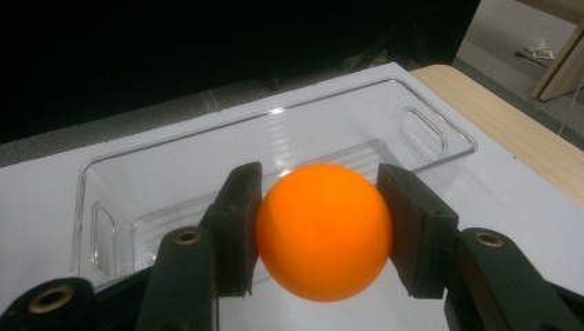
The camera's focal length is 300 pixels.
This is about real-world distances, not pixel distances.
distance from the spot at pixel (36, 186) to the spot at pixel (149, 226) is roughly 13 centimeters
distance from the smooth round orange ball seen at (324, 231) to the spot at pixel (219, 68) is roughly 124 centimeters
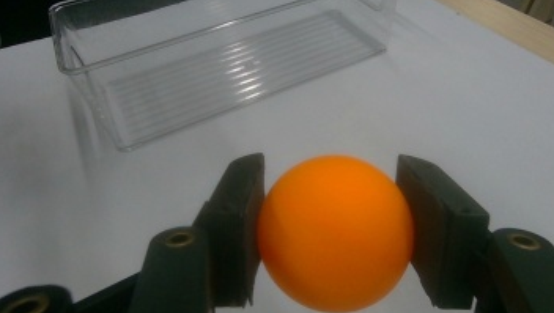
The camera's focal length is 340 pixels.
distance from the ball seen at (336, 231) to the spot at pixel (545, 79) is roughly 32 centimeters
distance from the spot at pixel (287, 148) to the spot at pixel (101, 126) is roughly 15 centimeters
